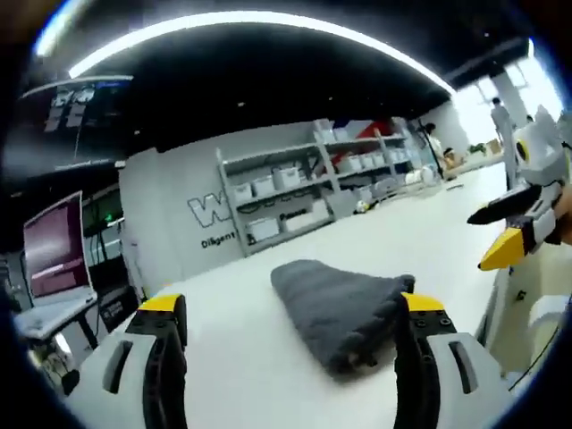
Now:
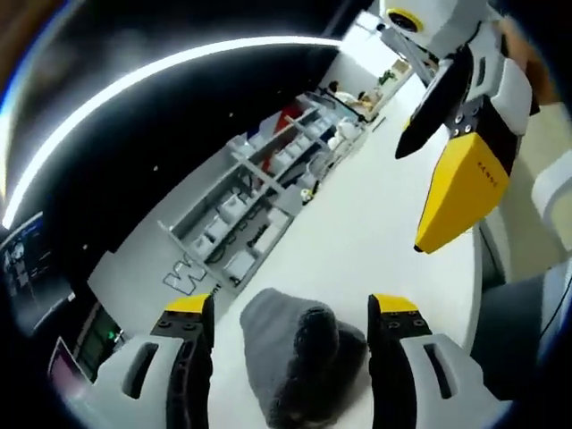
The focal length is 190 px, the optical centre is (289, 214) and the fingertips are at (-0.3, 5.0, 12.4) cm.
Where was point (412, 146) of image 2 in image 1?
[480, 220]
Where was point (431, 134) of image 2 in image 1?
[495, 220]
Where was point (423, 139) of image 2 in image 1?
[489, 220]
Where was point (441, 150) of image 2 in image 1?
[504, 229]
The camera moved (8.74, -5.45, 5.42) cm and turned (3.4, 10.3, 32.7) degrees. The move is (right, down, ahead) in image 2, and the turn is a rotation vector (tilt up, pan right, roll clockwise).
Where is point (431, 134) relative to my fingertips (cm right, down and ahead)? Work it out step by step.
Match in image 1: (495, 220)
Lens distortion: too large to triangulate
Depth ≈ 13.2 cm
Right of the camera ≈ 13.6 cm
Down from the camera ≈ -7.6 cm
From the fingertips = (right, down, depth) - fingertips = (13.6, -7.6, 13.2) - (-0.3, 5.0, 12.4) = (13.9, -12.6, 0.8) cm
If I closed now, would that point be between the fingertips? no
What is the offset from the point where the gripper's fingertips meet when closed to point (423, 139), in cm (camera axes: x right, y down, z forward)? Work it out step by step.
Match in image 1: (489, 220)
Lens distortion: too large to triangulate
Depth ≈ 14.1 cm
Right of the camera ≈ 13.0 cm
Down from the camera ≈ -7.3 cm
From the fingertips = (right, down, depth) - fingertips = (13.0, -7.3, 14.1) - (-0.3, 5.0, 12.4) = (13.3, -12.3, 1.7) cm
If I closed now, would that point be between the fingertips? no
